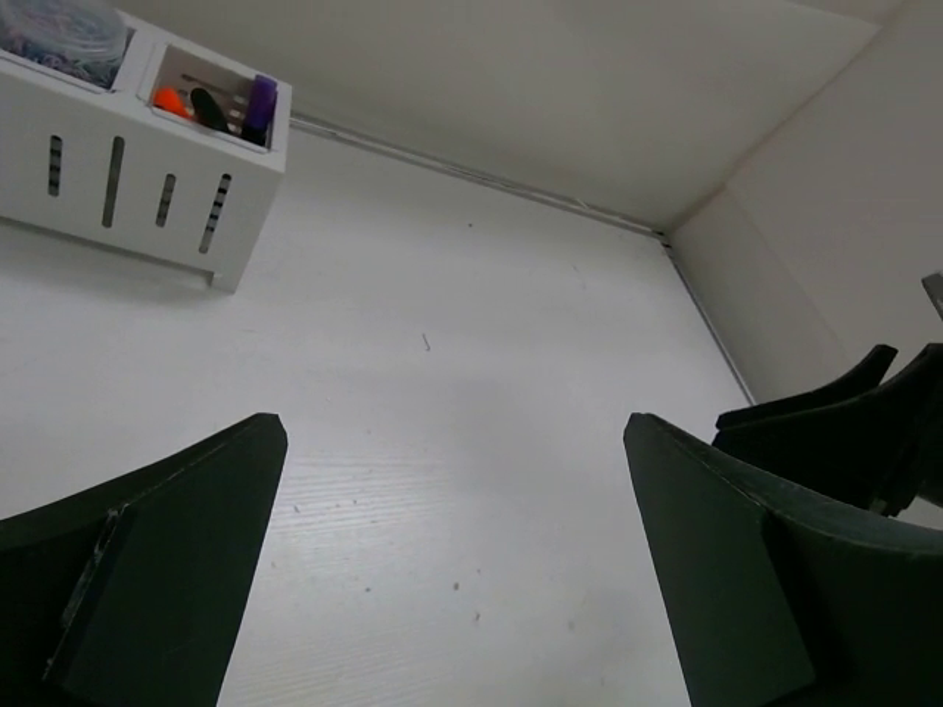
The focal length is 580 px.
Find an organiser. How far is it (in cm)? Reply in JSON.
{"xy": [133, 170], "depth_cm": 35.9}
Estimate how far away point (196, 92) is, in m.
0.36
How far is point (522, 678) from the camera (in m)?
0.42
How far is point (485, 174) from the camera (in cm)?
77.8
